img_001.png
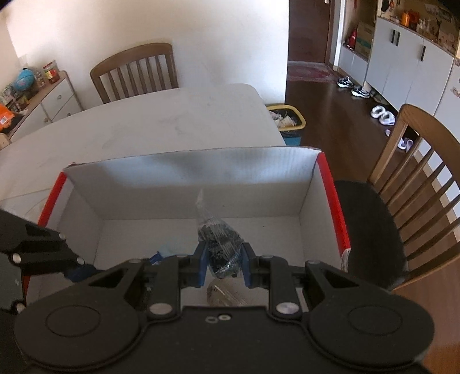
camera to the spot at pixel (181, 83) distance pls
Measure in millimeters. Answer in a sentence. The spot at pixel (181, 83) appears at a camera distance of 1069 mm.
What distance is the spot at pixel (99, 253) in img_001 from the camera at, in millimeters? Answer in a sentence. By my estimate, the spot at pixel (99, 253) in img_001 is 234 mm from the camera.
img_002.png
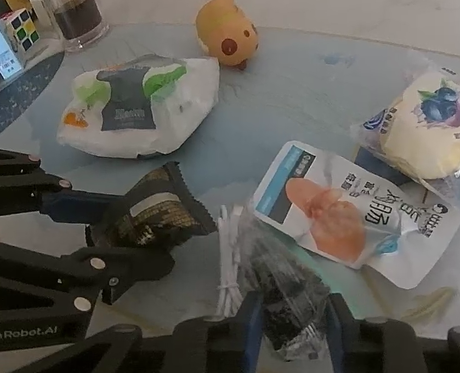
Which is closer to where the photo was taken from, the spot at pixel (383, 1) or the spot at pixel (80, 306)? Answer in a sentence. For the spot at pixel (383, 1) versus the spot at pixel (80, 306), closer to the camera is the spot at pixel (80, 306).
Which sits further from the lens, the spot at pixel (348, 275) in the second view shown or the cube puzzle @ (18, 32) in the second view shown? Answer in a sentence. For the cube puzzle @ (18, 32) in the second view shown versus the spot at pixel (348, 275) in the second view shown, the deeper object is the cube puzzle @ (18, 32) in the second view shown.
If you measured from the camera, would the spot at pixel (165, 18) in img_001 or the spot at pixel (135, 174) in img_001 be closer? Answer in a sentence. Of the spot at pixel (165, 18) in img_001 and the spot at pixel (135, 174) in img_001, the lower depth value goes to the spot at pixel (135, 174) in img_001.
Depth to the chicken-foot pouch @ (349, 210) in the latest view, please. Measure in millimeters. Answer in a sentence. The camera sees the chicken-foot pouch @ (349, 210) in the latest view at a depth of 209 mm.
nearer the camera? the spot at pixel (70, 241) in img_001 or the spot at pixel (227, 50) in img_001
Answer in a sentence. Of the spot at pixel (70, 241) in img_001 and the spot at pixel (227, 50) in img_001, the camera is closer to the spot at pixel (70, 241) in img_001.
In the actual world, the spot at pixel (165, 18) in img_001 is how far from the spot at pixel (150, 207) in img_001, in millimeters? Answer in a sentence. Going straight from the spot at pixel (165, 18) in img_001 to the spot at pixel (150, 207) in img_001 covers 1002 mm.
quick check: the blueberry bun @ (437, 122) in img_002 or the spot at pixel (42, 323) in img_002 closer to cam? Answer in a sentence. For the blueberry bun @ (437, 122) in img_002 versus the spot at pixel (42, 323) in img_002, closer to the camera is the spot at pixel (42, 323) in img_002.
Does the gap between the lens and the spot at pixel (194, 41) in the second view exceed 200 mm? yes
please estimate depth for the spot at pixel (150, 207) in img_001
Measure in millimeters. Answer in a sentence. From the lens, the spot at pixel (150, 207) in img_001 is about 237 mm away.
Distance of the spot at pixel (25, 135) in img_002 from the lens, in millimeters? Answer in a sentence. The spot at pixel (25, 135) in img_002 appears at a camera distance of 363 mm.
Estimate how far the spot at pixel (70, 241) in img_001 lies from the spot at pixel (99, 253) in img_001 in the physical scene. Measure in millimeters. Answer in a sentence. The distance from the spot at pixel (99, 253) in img_001 to the spot at pixel (70, 241) in img_001 is 54 mm.
